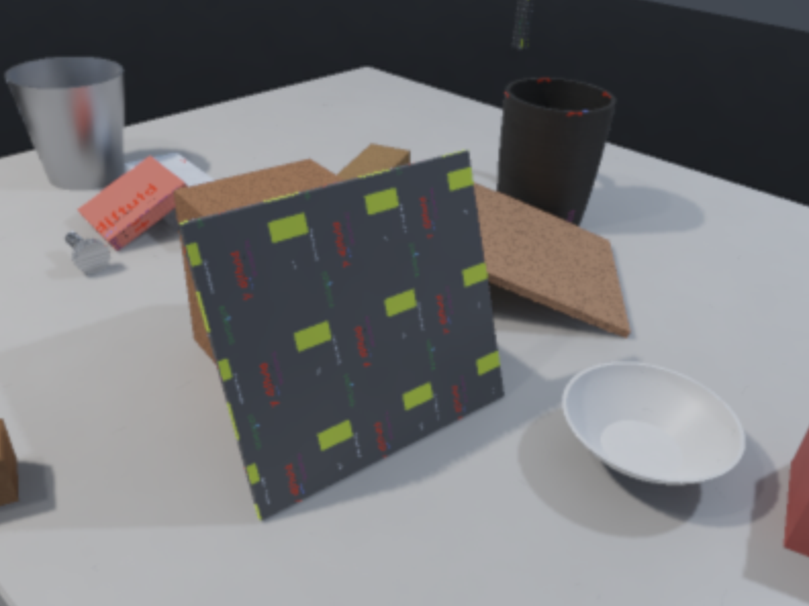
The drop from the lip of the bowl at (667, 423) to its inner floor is 0.022 m.
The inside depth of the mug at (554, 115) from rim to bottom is 0.099 m.
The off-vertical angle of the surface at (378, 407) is 21°.
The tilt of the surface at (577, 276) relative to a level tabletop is 19°.
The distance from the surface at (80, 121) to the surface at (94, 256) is 0.141 m.
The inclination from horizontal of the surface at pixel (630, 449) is 0°.
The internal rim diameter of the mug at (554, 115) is 0.077 m.
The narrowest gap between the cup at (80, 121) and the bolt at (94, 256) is 0.102 m.
